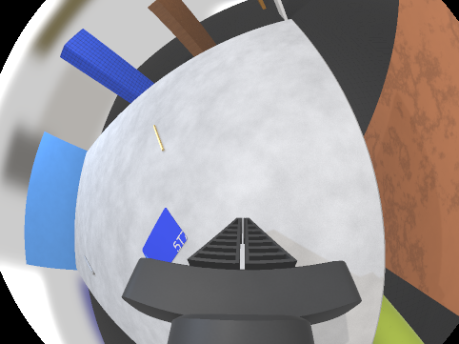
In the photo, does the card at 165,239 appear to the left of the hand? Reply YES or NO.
YES
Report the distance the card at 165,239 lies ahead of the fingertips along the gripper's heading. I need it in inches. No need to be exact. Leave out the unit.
1
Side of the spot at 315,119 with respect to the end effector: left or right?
right
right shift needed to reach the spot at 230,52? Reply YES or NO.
NO
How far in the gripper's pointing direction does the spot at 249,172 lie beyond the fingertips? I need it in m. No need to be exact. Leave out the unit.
0.04
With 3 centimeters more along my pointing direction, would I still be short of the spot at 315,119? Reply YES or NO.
YES
